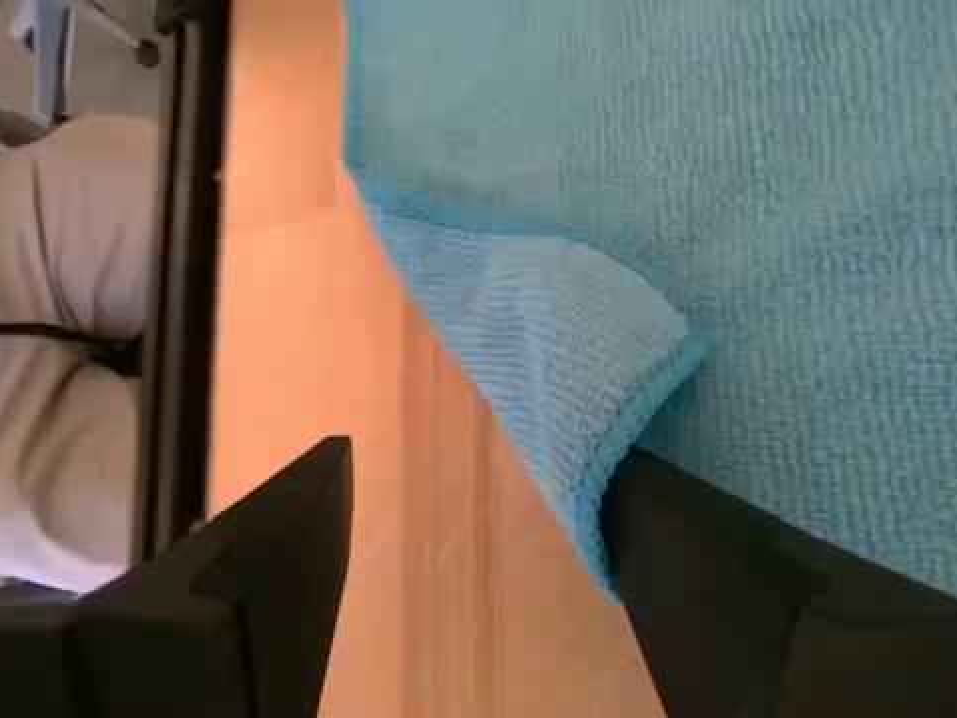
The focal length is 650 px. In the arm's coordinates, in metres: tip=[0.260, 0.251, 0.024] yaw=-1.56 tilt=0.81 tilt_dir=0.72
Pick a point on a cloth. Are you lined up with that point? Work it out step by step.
Cloth: pixel (790, 156)
Where the gripper would land if lowered vertically: (568, 473)
Offset right in the picture ≈ 0.048 m
Offset up in the picture ≈ 0.057 m
Picture right, in the arm's axes = (cos(yaw), sin(yaw)) = (cos(-1.56), sin(-1.56)) = (0.011, -1.000)
Picture up, in the arm's axes = (-sin(yaw), cos(yaw)) = (1.000, 0.011)
Move = offset right · picture right + offset up · picture up = 0.048 · (0.011, -1.000) + 0.057 · (1.000, 0.011) = (0.058, -0.047) m
New position = tip + move = (0.260, 0.251) + (0.058, -0.047) = (0.318, 0.204) m
Length of the move = √(0.058² + (-0.047)²) = 0.075 m
Lined up (within 0.02 m)? 0.075 ≥ 0.02, so no
